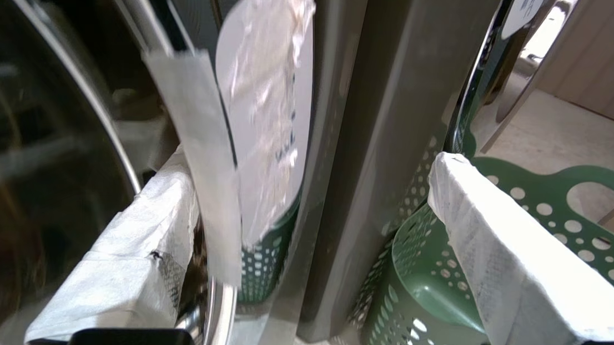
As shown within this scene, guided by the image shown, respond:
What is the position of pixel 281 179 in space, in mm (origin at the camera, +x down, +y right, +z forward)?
(3, -10, 135)

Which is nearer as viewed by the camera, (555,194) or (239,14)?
(239,14)

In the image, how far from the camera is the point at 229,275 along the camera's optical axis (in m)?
0.132

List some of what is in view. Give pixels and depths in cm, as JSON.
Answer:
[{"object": "door tag", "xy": [200, 165], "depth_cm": 9.6}]

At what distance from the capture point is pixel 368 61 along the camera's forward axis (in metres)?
0.230

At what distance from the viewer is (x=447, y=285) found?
66.6cm

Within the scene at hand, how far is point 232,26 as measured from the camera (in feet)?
0.265

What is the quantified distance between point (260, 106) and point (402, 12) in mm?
149

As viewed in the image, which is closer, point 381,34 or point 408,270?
point 381,34

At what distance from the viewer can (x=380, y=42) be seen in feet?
0.732

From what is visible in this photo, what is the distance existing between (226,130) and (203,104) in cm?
1.1

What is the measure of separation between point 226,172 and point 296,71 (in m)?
0.041

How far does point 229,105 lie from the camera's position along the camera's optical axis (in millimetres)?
88

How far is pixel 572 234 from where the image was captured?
50.6cm

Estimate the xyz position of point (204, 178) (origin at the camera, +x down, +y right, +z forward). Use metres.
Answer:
(0.002, -0.029, 0.100)

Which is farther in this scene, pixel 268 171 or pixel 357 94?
pixel 357 94

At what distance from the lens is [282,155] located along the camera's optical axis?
128 mm

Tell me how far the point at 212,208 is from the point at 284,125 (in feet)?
0.120
